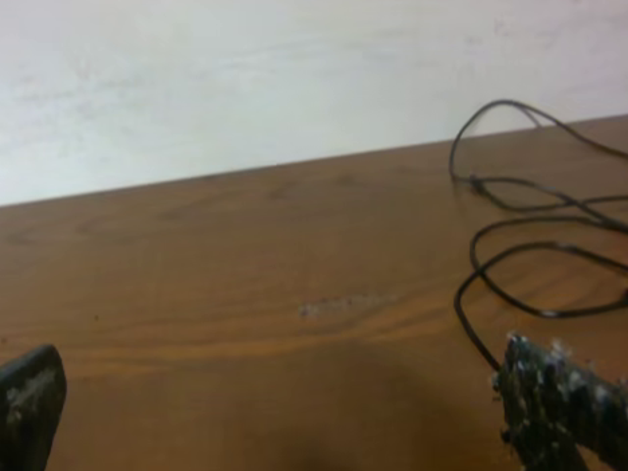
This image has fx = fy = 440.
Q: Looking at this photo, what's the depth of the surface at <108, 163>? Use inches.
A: roughly 22.9 inches
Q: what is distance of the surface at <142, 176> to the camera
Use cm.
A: roughly 59.8 centimetres
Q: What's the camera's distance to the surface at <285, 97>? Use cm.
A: roughly 57.0 centimetres
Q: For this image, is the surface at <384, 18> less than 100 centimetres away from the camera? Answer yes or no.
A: yes
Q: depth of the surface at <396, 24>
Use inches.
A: roughly 21.4 inches
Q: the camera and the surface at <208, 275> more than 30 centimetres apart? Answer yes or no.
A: yes
